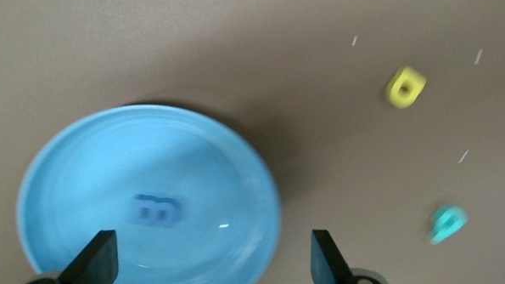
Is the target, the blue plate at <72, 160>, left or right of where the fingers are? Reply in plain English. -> With respect to the fingers, the blue plate at <72, 160> is located on the left.
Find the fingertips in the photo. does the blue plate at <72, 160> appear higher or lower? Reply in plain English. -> In the photo, the blue plate at <72, 160> appears higher than the fingertips.
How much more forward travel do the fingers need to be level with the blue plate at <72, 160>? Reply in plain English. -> Only counting the approach direction, the blue plate at <72, 160> is forward of the fingertip plane by 0.086 m.
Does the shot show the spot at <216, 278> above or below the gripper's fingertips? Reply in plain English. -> In the shot, the spot at <216, 278> is below the gripper's fingertips.
